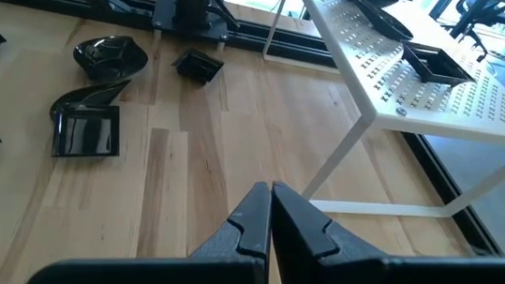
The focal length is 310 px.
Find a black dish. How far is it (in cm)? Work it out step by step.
Position in the image: (110, 56)
Edge pixels: (80, 66), (142, 50)
Size in the image = sqrt((142 - 80)^2 + (66 - 50)^2) = 64 px
Actual size: about 8.5 cm
Depth = focal length * actual size / size in the image = 310 * 8.5 / 64 = 41.2 cm
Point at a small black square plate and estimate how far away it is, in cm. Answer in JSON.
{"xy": [86, 123], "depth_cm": 32.7}
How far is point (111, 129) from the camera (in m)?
0.331
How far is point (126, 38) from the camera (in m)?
0.428
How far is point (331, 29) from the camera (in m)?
0.332
